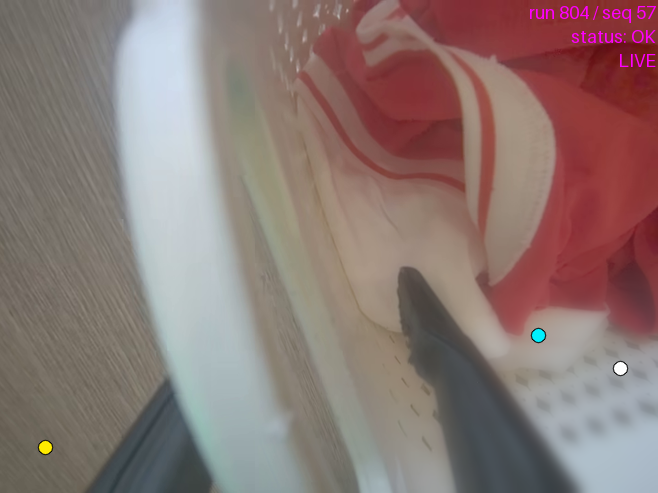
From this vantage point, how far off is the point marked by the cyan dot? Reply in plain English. About 15 cm from the camera.
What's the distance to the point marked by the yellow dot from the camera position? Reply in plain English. Roughly 26 cm from the viewpoint.
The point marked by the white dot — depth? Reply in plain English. 15 cm or so.
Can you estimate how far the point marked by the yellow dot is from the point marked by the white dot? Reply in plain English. Looks like 39 cm.
